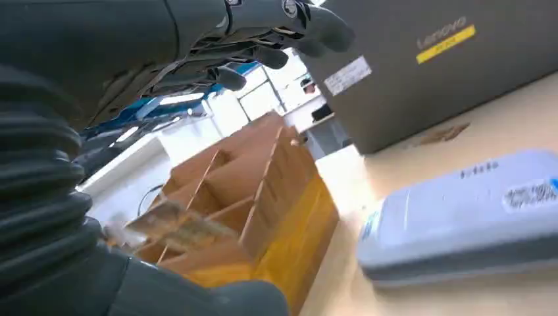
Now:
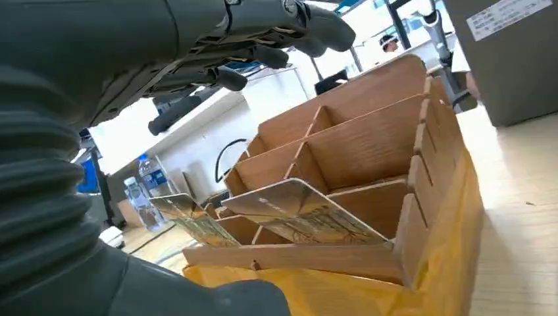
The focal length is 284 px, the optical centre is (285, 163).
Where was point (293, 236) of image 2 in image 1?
[183, 245]
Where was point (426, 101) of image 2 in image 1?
[276, 143]
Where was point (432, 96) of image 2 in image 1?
[282, 139]
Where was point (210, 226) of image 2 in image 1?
hidden
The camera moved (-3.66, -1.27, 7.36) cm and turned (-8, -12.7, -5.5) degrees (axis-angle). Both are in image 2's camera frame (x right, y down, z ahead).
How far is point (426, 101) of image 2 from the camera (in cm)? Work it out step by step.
In image 1: (276, 143)
Lens distortion: small
Without the rotation = (276, 143) rotated by (8, 12.7, 5.5) degrees = (344, 104)
Disparity in x = 344 - 426 = -82 px
Pixels from centre = 344 - 285 = 59 px
Depth = (focal length * move right - pixels from centre * move ahead) / disparity = (284 * (-3.66) - 59 * 7.36) / (-82) = (-1039.44 - 434.24) / (-82) = -1473.68 / (-82) = 18.0 cm
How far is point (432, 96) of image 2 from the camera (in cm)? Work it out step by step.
In image 1: (282, 139)
Lens distortion: small
Without the rotation = (282, 139) rotated by (8, 12.7, 5.5) degrees = (351, 100)
Disparity in x = 351 - 432 = -81 px
Pixels from centre = 351 - 285 = 66 px
Depth = (focal length * move right - pixels from centre * move ahead) / disparity = (284 * (-3.66) - 66 * 7.36) / (-81) = (-1039.44 - 485.76) / (-81) = -1525.2 / (-81) = 18.8 cm
